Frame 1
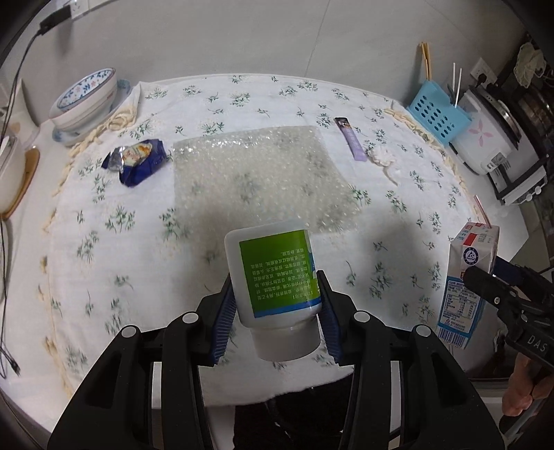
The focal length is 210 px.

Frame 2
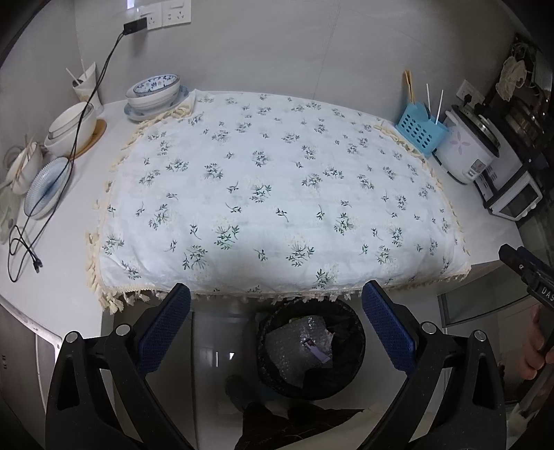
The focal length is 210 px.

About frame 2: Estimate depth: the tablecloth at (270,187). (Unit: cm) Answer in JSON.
{"estimate_cm": 37.9}
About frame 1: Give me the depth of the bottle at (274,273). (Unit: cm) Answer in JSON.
{"estimate_cm": 8.9}
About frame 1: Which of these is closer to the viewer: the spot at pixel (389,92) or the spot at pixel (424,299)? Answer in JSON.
{"estimate": "spot at pixel (424,299)"}
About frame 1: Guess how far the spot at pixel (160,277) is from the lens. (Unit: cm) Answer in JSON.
{"estimate_cm": 19.9}
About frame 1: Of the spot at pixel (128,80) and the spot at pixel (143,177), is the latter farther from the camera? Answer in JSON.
{"estimate": false}
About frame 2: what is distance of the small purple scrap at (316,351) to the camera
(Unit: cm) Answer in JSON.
{"estimate_cm": 53.4}
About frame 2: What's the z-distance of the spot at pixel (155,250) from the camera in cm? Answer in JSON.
{"estimate_cm": 28.9}
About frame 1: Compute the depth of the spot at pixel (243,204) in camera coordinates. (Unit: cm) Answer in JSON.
{"estimate_cm": 24.9}
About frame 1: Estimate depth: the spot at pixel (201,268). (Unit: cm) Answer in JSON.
{"estimate_cm": 21.2}
